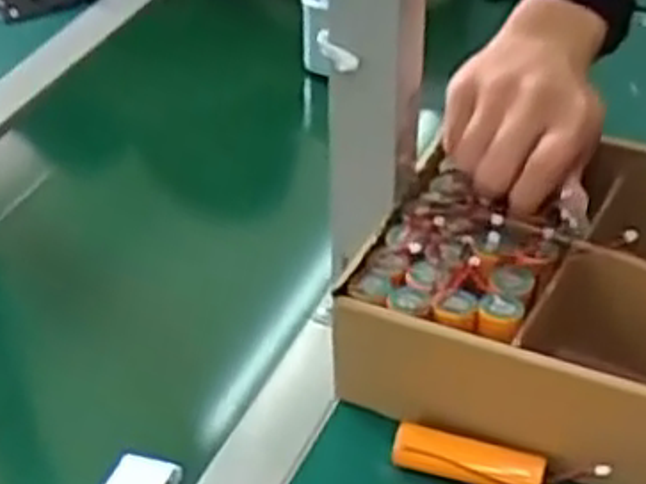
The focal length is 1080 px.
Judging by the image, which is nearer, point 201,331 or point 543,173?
point 543,173

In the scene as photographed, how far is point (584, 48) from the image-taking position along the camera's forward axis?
627mm

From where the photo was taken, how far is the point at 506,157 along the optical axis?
564mm

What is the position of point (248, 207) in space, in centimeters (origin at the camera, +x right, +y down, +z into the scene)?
(-11.0, -4.9, 155.8)

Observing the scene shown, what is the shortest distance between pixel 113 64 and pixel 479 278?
909mm

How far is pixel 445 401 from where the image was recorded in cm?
54.0

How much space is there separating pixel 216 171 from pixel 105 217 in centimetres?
17.1

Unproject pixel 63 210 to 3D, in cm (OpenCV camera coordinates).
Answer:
(-36.6, -4.4, 149.3)

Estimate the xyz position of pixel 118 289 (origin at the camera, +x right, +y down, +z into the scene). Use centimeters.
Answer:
(-30.3, 6.9, 156.9)

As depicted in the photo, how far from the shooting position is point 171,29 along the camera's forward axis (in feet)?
4.40

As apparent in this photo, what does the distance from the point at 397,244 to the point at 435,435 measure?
0.10 metres

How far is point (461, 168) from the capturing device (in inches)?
23.70

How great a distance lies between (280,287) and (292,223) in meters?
0.11

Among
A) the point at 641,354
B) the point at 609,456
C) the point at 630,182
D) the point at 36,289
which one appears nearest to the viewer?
the point at 609,456

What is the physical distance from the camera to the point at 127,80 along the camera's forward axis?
1.37m

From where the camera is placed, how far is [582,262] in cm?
54.7

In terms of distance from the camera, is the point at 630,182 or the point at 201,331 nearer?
the point at 630,182

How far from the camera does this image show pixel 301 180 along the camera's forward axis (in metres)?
1.55

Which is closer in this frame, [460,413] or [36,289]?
[460,413]

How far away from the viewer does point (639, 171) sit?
2.115 feet

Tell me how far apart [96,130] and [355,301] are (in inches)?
37.32

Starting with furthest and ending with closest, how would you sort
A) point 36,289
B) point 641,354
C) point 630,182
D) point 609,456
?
point 36,289 → point 630,182 → point 641,354 → point 609,456

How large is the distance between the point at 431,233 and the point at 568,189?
2.77 inches
